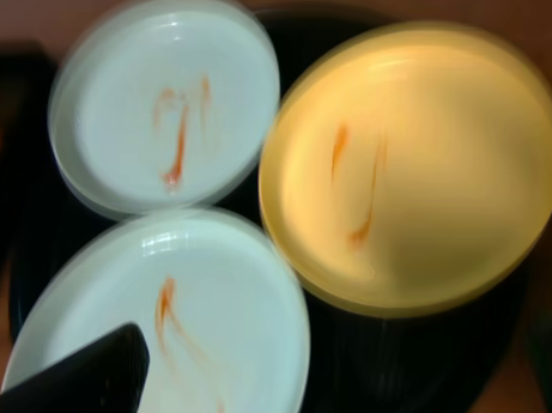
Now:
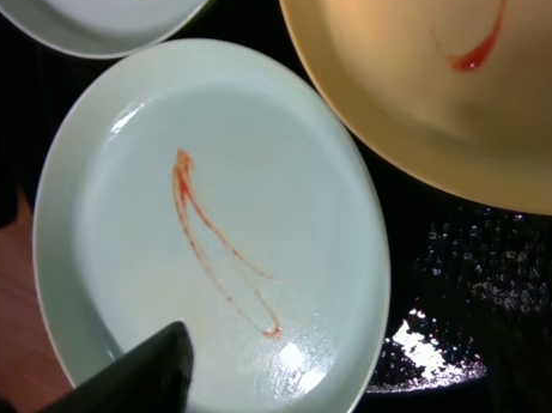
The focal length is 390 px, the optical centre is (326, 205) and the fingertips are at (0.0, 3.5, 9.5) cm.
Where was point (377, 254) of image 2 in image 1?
[300, 356]
